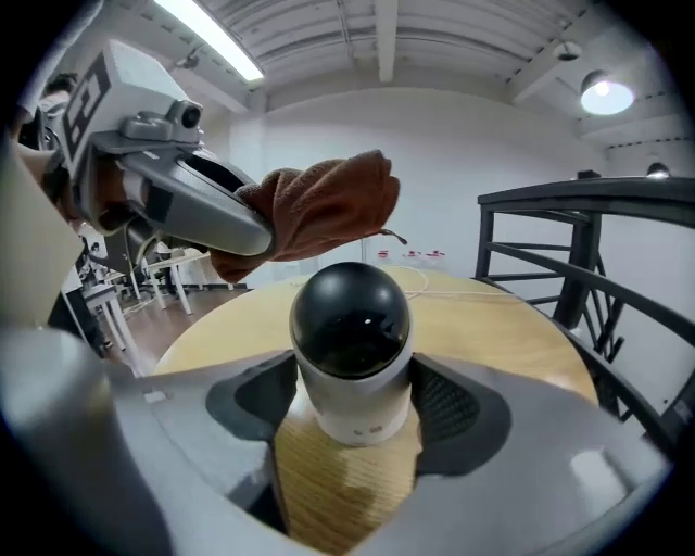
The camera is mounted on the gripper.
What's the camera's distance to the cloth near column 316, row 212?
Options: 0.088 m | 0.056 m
0.088 m
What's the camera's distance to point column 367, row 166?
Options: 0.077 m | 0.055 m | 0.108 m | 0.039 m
0.077 m
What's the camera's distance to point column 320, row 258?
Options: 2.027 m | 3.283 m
2.027 m
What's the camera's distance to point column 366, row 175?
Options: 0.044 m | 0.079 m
0.079 m
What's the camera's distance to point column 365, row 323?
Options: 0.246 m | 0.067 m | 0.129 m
0.067 m
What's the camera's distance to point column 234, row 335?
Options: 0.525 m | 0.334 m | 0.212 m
0.212 m
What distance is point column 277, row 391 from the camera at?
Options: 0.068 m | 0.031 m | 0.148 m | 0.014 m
0.068 m
